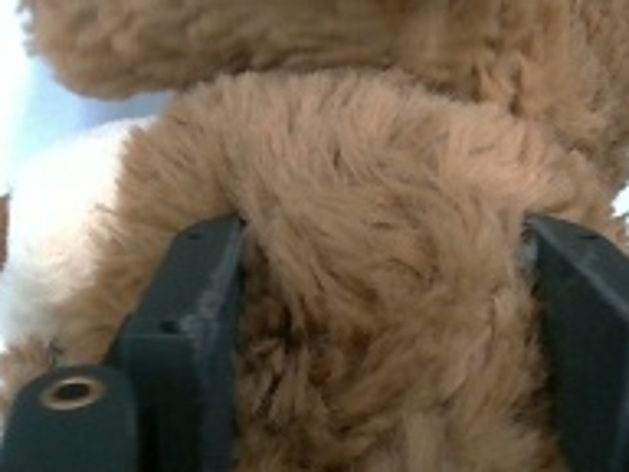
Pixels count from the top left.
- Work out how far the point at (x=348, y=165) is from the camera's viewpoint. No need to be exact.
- 10 centimetres
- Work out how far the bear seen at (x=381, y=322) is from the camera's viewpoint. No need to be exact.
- 9 centimetres
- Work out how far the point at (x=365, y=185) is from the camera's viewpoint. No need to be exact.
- 10 centimetres
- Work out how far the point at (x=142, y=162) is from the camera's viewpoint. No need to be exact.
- 11 centimetres
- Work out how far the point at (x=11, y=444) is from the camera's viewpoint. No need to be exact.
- 6 centimetres
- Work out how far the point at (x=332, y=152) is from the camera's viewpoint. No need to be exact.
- 10 centimetres
